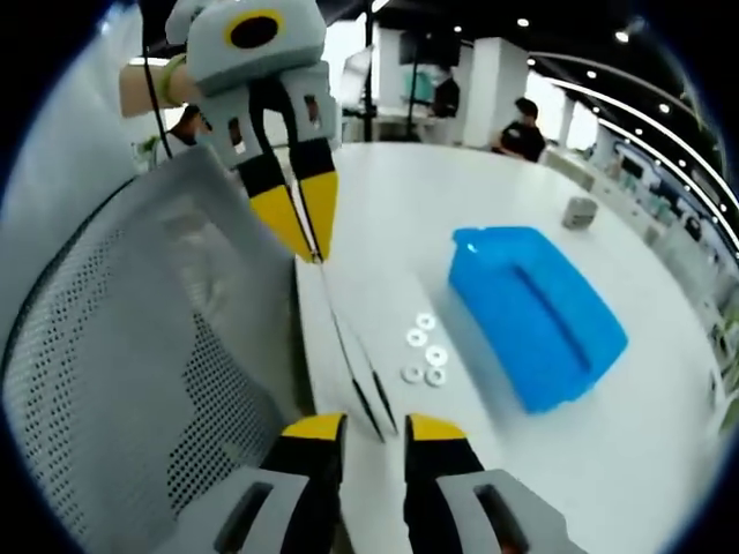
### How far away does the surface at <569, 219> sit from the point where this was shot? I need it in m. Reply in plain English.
The surface at <569, 219> sits 0.353 metres from the camera.

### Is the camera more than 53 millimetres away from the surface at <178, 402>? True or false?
True.

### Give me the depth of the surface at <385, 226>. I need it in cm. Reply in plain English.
The range from the camera to the surface at <385, 226> is 30.1 centimetres.

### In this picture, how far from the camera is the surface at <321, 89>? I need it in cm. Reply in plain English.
The surface at <321, 89> has a depth from the camera of 9.8 centimetres.

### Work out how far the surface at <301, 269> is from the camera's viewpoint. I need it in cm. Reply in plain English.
The camera is separated from the surface at <301, 269> by 23.9 centimetres.

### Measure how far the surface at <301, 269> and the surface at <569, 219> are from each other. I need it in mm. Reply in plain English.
The Euclidean distance from the surface at <301, 269> to the surface at <569, 219> measures 492 millimetres.

